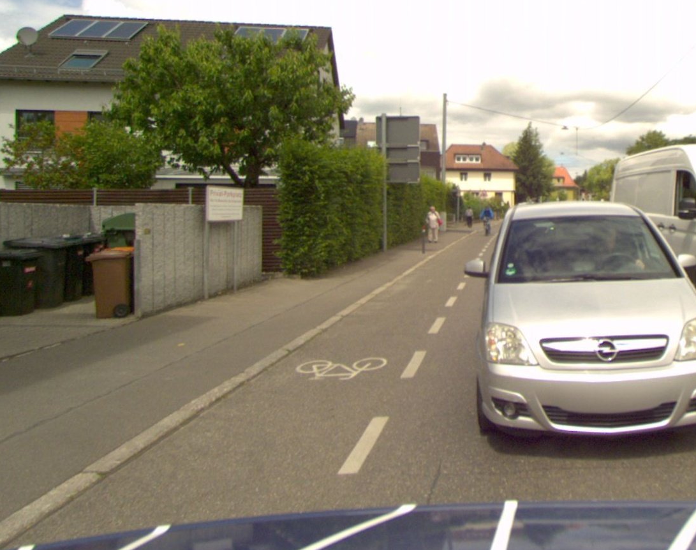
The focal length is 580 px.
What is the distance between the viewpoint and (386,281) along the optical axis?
1385cm

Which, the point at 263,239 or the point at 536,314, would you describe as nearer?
the point at 536,314

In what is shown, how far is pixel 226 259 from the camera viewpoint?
11.7 metres

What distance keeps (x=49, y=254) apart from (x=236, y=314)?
2.75 meters

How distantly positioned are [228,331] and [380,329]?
2.06 meters

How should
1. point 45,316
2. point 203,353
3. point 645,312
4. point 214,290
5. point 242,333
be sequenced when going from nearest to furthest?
point 645,312
point 203,353
point 242,333
point 45,316
point 214,290

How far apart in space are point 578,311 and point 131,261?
7.03 meters

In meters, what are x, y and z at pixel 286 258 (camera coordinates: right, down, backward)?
(-1.11, -0.38, -13.18)

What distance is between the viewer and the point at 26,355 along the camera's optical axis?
26.6 ft

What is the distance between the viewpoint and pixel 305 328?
8.93 meters

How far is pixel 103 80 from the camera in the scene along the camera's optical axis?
84.1ft

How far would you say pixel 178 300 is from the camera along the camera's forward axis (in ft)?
33.9

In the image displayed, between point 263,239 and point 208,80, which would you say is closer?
point 208,80

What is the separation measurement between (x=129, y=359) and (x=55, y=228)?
18.5ft

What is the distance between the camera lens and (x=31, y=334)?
30.4 ft

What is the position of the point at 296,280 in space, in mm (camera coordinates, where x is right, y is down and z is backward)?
(-907, 81, -13239)

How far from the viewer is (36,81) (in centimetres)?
2660

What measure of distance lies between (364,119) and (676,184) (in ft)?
176

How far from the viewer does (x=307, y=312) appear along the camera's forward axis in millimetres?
10141

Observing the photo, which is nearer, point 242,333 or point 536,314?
point 536,314

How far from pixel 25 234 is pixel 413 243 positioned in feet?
52.5

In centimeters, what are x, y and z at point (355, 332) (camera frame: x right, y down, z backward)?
(20, 79, -855)

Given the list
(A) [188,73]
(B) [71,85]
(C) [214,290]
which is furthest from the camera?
(B) [71,85]
